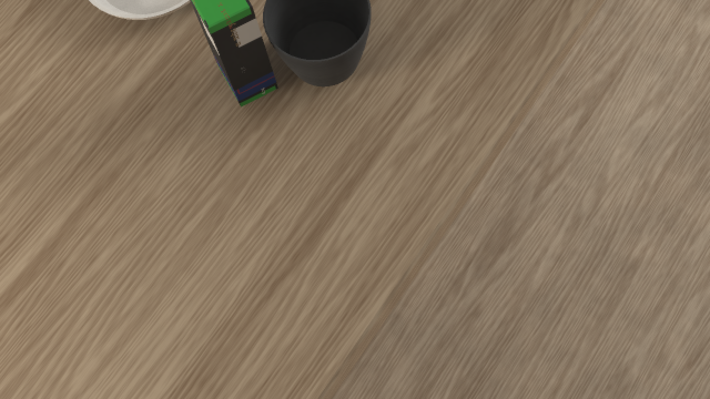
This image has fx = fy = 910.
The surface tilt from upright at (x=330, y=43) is 90°.
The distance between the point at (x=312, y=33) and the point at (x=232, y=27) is 0.098 m.
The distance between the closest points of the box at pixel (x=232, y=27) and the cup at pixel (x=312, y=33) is 0.004 m.
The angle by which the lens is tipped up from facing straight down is 21°.
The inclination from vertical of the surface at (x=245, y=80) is 0°.
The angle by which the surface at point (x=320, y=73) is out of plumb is 11°.
